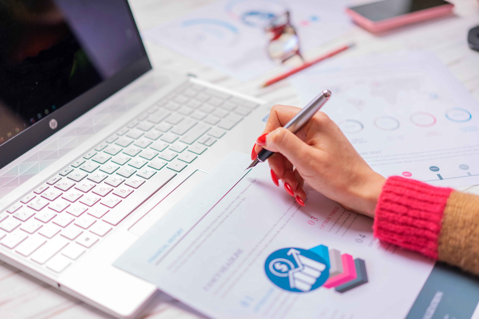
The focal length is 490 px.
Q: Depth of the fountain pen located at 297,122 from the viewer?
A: 50.3 cm
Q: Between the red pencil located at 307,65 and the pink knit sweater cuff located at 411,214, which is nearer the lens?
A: the pink knit sweater cuff
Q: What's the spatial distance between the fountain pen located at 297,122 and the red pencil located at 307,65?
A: 29.7 cm
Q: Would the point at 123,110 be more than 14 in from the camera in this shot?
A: yes
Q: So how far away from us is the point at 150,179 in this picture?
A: 55.4 cm
